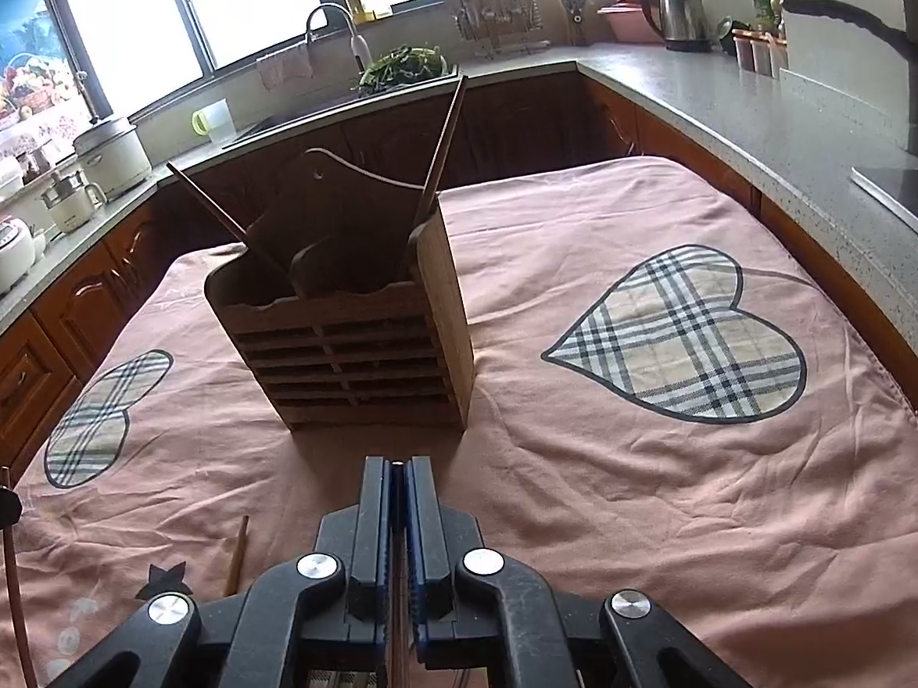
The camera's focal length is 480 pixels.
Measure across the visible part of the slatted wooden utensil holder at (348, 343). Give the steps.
Actual span ~ 18.3 cm
Edge pixels: (339, 424), (340, 160)
Span in pixels = sqrt((340 - 339)**2 + (424 - 160)**2) = 264 px
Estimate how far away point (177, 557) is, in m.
0.292
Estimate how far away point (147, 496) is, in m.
0.347
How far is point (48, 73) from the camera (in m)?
1.630
